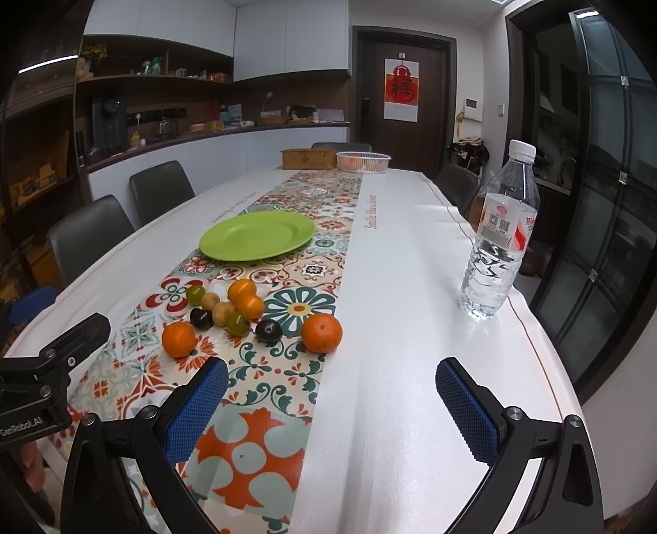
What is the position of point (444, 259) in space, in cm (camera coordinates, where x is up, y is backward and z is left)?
(4.2, -41.6, -19.9)

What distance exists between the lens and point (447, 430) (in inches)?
6.85

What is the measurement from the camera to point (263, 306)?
0.928 feet

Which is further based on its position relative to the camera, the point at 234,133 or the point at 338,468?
the point at 234,133

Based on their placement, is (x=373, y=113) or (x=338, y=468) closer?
(x=338, y=468)

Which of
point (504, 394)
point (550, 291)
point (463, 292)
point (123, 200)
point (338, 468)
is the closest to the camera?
point (338, 468)

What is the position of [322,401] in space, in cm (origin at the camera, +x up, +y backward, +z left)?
(-10.3, -20.3, 0.8)

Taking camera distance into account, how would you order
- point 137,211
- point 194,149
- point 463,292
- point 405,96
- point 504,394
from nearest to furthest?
1. point 504,394
2. point 463,292
3. point 137,211
4. point 194,149
5. point 405,96

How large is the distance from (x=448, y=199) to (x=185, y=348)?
852 mm

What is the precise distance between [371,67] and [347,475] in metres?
2.757

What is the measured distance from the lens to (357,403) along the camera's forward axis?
0.202 m

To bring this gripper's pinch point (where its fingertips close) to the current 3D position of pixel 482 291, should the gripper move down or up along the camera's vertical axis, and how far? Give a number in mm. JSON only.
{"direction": "up", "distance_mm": 26}

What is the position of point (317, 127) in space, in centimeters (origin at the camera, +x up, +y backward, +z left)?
(127.9, -180.4, 12.3)

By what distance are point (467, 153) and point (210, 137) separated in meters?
2.006

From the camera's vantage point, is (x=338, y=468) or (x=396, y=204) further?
(x=396, y=204)

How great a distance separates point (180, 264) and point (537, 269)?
2.400 metres

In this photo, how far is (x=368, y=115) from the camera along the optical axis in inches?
80.82

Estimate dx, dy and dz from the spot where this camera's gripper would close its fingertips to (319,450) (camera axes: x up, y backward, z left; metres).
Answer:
(-0.093, -0.036, 0.011)

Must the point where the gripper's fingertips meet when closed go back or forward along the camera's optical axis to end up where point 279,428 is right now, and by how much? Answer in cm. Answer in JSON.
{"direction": "forward", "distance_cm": 5.0}

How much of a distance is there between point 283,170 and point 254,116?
148.4cm

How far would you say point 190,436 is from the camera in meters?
0.066

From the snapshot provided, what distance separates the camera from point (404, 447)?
0.542ft

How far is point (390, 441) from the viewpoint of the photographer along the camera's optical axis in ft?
0.560

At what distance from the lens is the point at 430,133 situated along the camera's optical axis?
6.694ft

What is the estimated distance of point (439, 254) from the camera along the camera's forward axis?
43.1 cm

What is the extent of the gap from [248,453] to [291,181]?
2.963 ft

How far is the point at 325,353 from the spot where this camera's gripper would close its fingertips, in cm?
12.5
